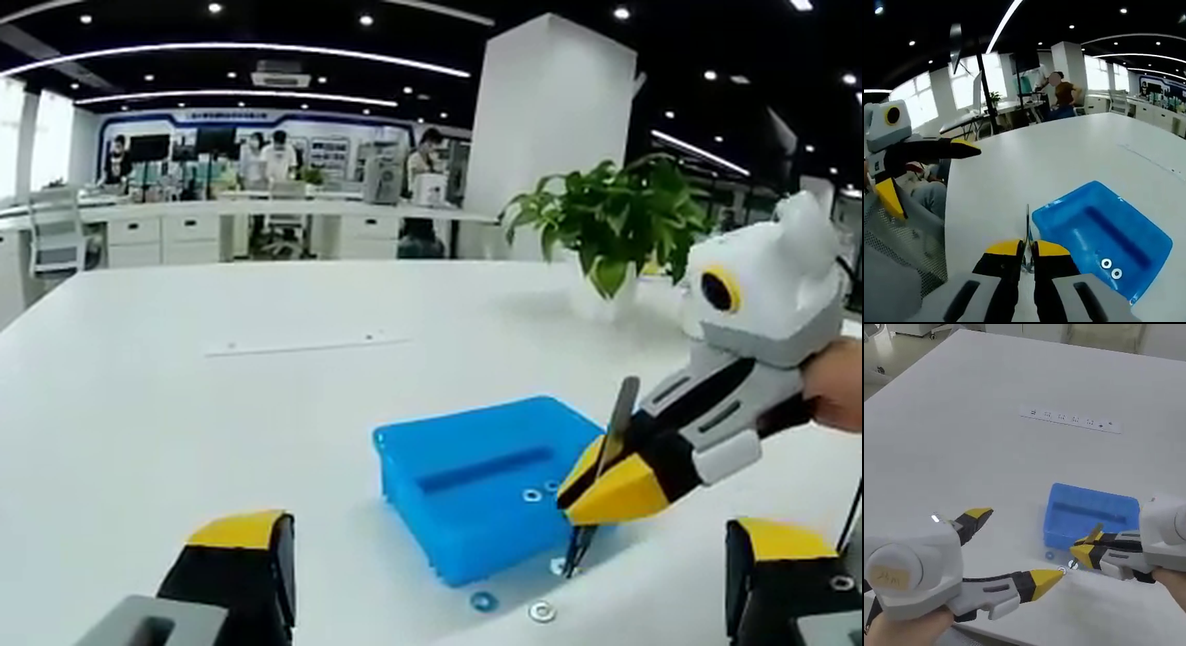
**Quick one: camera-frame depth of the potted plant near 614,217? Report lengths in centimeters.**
That's 65 cm.

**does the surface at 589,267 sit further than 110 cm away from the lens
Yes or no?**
No.

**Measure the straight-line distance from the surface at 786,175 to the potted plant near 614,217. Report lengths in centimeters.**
Straight line: 171 cm.

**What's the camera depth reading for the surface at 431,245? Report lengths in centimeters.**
Looks like 361 cm.

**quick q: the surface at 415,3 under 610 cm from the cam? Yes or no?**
Yes.

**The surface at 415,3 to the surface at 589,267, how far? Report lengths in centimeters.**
Best guess: 349 cm.

